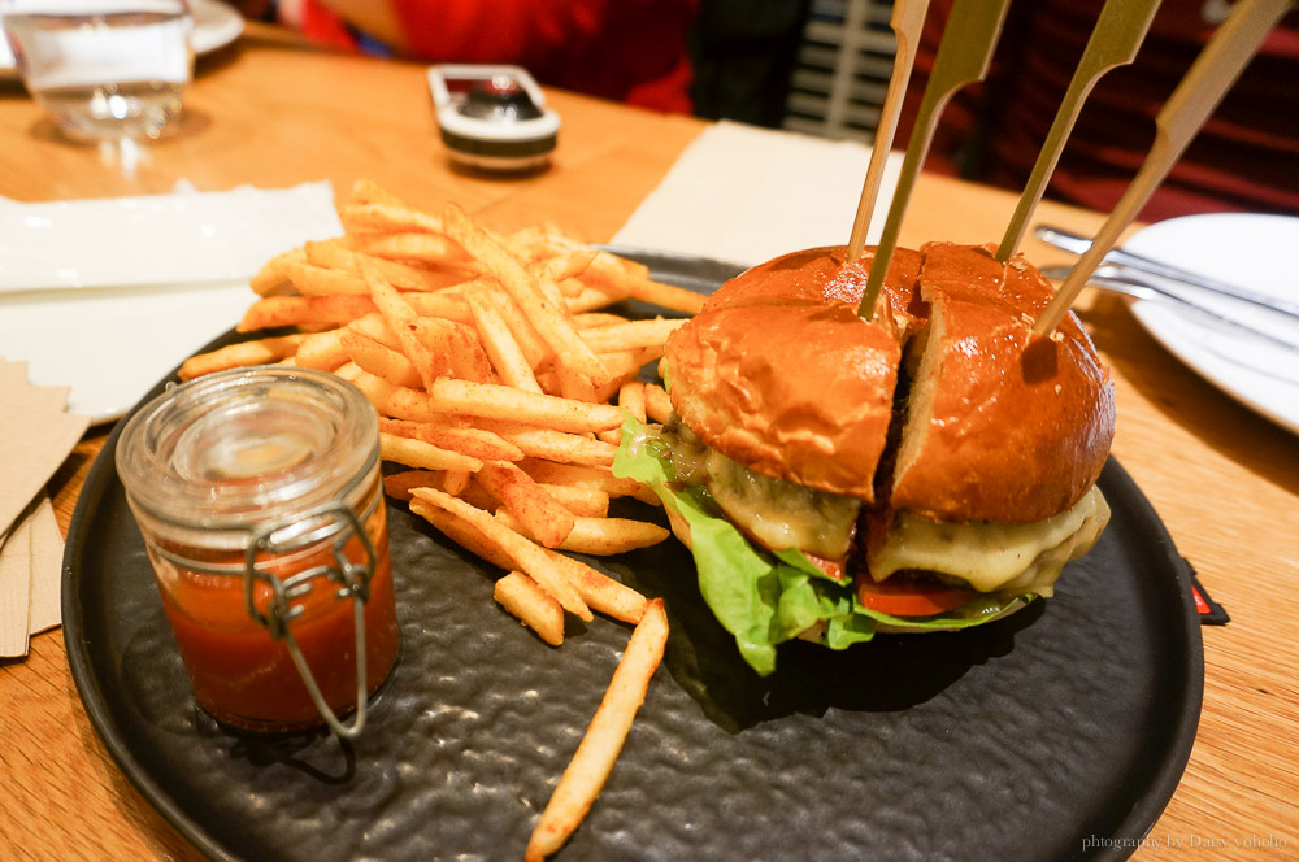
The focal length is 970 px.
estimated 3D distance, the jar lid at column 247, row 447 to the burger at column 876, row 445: 13.4 centimeters
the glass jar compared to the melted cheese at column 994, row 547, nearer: the glass jar
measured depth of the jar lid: 20.0 centimeters
